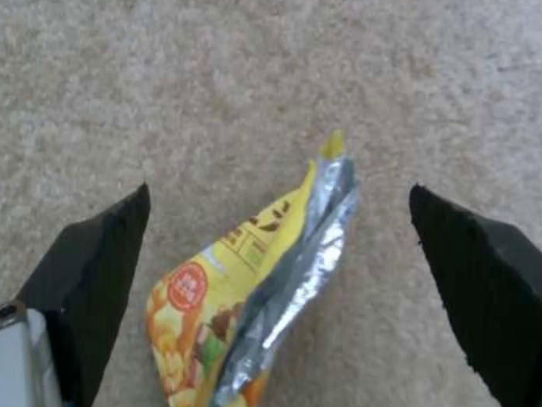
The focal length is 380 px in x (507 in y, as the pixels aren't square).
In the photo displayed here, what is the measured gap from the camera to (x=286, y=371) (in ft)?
0.51

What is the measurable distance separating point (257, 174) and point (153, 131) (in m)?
0.05

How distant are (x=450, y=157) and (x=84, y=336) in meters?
0.18

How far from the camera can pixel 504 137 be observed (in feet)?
0.67

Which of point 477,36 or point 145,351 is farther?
point 477,36

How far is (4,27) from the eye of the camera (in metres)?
0.19

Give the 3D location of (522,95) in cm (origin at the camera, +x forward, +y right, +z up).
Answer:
(21.3, 13.6, 4.4)

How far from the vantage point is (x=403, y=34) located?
219 mm

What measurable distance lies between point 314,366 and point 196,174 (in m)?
0.08

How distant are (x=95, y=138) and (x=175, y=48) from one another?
56mm

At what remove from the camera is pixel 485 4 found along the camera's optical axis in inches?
9.14

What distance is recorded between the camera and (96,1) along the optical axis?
0.21 m

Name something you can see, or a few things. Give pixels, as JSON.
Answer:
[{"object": "yellow foil wrapper", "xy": [249, 304]}]

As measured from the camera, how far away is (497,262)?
9.6 cm

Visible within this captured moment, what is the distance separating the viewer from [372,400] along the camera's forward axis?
0.16 meters

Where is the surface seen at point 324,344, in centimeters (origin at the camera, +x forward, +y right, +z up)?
(16.1, 2.2, -4.4)

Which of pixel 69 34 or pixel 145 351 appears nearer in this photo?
pixel 145 351
